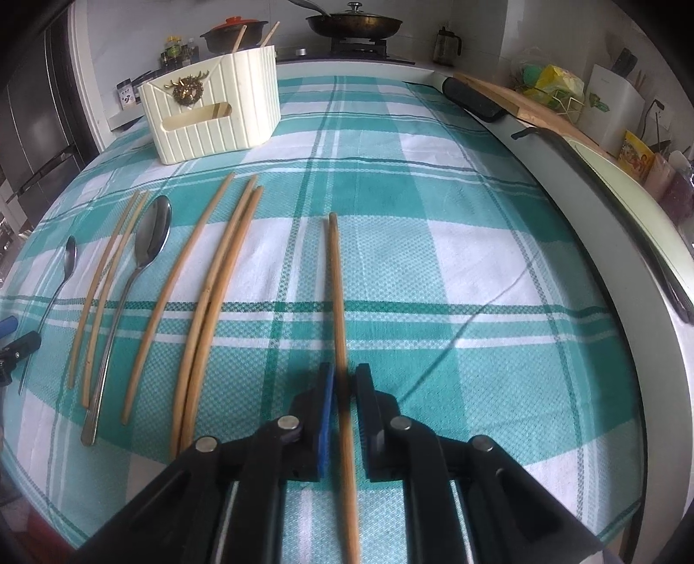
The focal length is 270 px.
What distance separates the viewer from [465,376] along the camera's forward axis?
12.6 cm

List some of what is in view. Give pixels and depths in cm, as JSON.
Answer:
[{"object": "cutting board", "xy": [520, 103], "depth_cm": 24.0}, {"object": "cream utensil holder", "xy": [213, 113], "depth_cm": 21.9}, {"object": "single wooden chopstick", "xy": [336, 282], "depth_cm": 15.6}]

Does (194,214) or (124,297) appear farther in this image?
(194,214)

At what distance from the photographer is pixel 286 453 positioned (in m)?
0.064

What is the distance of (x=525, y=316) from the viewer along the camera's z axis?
0.145 m

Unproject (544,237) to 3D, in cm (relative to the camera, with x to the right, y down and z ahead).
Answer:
(18.7, -5.8, 19.0)

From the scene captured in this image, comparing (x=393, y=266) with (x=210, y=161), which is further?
(x=210, y=161)

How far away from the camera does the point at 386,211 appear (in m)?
0.196

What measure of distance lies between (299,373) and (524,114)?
39.5 centimetres

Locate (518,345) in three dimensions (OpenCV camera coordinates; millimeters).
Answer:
(106, 28, 133)

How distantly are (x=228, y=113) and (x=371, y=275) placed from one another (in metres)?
0.249

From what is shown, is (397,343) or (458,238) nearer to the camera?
(397,343)

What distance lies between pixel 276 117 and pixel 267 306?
0.966 feet

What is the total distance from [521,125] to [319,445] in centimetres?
38.8

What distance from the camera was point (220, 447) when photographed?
61 millimetres

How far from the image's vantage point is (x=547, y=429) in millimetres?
103

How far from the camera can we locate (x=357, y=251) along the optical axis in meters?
0.171

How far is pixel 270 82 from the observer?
0.241 meters
